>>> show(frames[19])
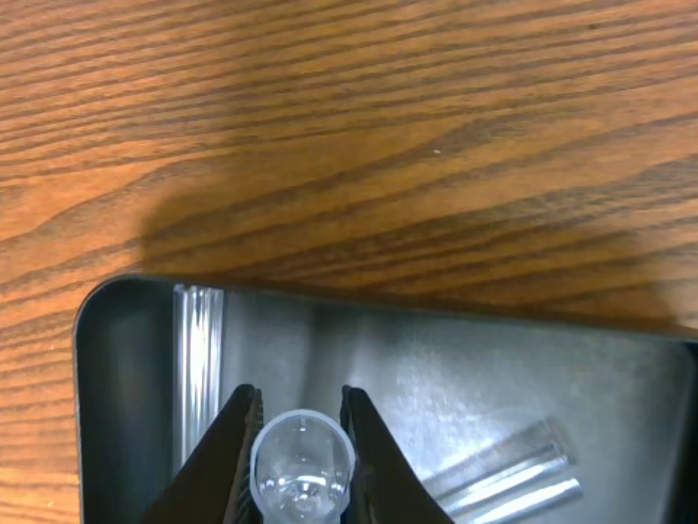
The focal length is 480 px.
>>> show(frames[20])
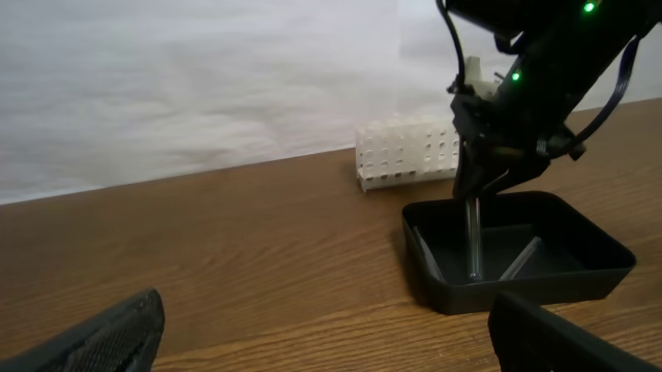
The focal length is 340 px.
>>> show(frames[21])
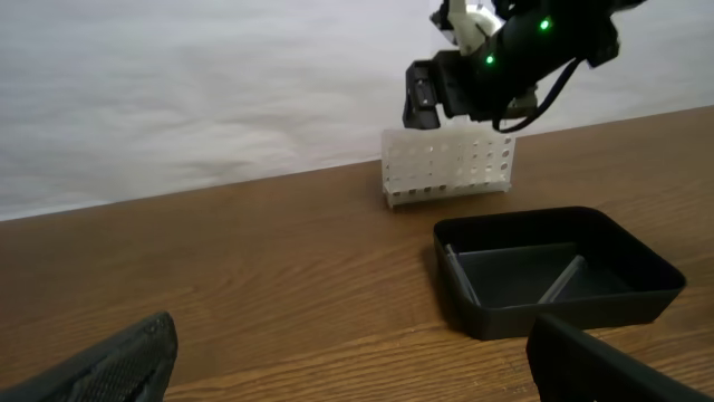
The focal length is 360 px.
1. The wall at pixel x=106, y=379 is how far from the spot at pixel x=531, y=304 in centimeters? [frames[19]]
13.6 centimetres
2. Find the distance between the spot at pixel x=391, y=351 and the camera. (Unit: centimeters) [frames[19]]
16.2 centimetres
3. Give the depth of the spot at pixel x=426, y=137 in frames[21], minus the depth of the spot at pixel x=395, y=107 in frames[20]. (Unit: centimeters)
-17.4 centimetres
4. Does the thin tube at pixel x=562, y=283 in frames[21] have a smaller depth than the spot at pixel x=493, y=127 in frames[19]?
No
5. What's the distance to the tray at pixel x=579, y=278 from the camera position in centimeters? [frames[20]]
28.9 centimetres
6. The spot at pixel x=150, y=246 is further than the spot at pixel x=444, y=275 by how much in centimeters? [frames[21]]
10.9 centimetres
